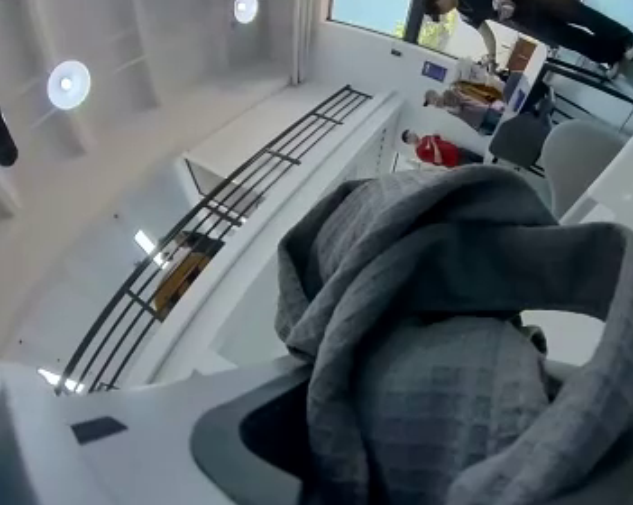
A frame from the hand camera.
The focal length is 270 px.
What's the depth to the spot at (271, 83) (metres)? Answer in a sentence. The z-distance from the camera to the spot at (271, 83) is 5.63 metres.
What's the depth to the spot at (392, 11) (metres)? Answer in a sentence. The z-distance from the camera to the spot at (392, 11) is 3.80 metres.
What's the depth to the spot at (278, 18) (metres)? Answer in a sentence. The z-distance from the camera to the spot at (278, 18) is 4.56 metres.
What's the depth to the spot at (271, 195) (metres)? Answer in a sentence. The z-distance from the camera to the spot at (271, 195) is 3.44 metres.
